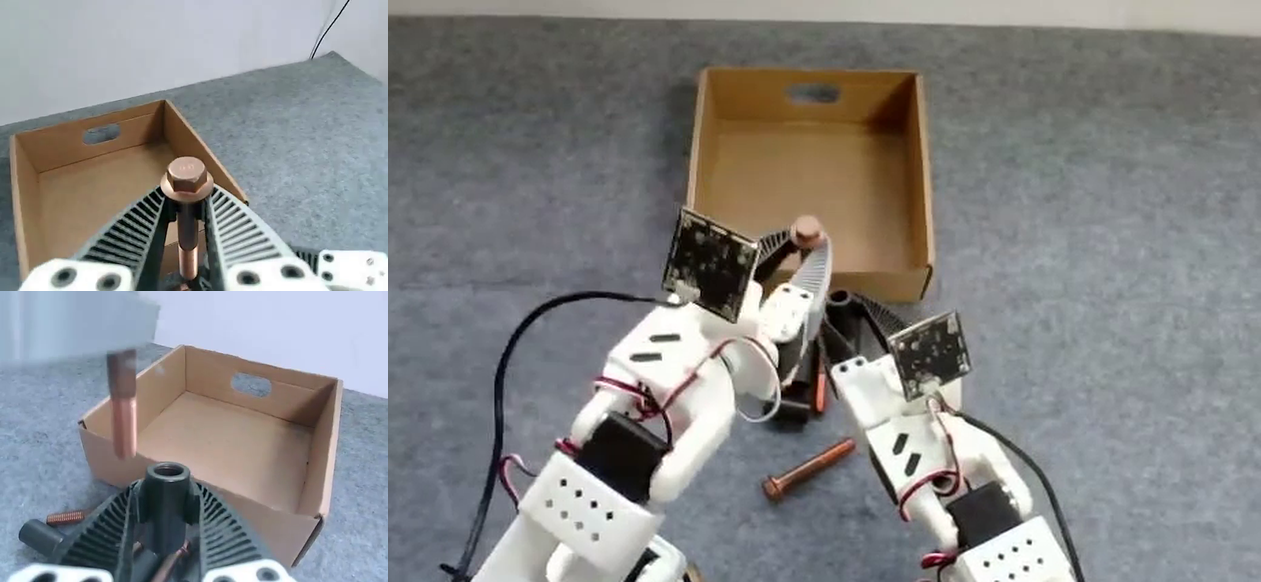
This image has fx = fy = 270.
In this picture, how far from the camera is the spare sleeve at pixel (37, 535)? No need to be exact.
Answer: Its depth is about 197 millimetres.
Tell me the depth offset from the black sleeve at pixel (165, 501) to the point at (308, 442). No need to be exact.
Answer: Depth difference is 208 millimetres.
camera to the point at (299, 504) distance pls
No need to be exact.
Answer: Close to 250 millimetres.
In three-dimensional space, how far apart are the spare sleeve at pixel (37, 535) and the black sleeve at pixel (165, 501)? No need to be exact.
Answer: Roughly 140 millimetres in a straight line.
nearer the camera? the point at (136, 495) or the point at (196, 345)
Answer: Closer: the point at (136, 495)
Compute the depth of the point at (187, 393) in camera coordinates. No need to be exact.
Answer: Depth: 384 millimetres.
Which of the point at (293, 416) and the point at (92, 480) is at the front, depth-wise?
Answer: The point at (92, 480) is nearer.
